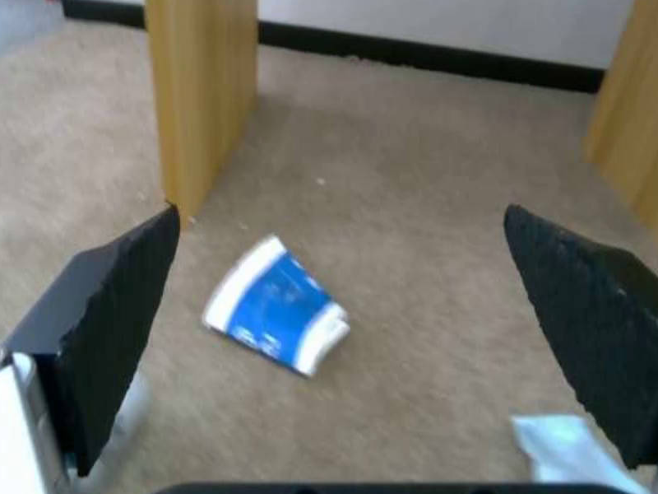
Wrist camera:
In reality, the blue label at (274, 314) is 7 cm wide.
